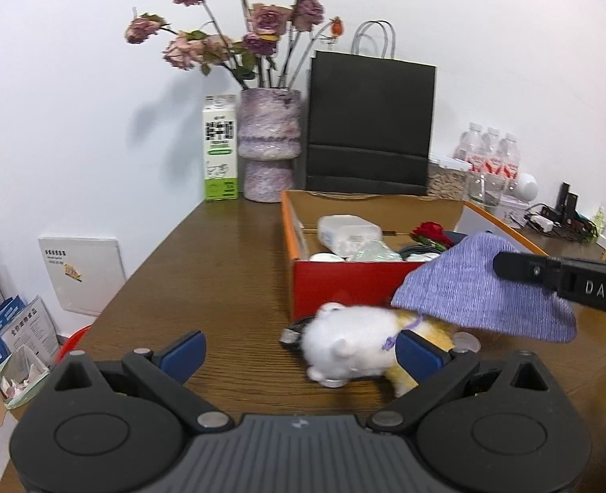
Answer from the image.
how far away is the black paper bag from the camera in this shot
Report lengths in meters. Roughly is fine. Leave out the unit. 0.56
What is the direct line distance between the tabletop at (208, 279) and the surface at (479, 167), in meters? Roughly is fine. Leave out the unit. 0.66
Please estimate how far the surface at (107, 464) lies from the surface at (488, 38). Report lengths in meters. Roughly is fine. Leave out the unit. 0.93
Where in the image can you see a milk carton? (221, 148)
Compute the depth of the surface at (288, 394) in camera coordinates. Report lengths in meters. Roughly is fine. Leave out the unit. 0.21
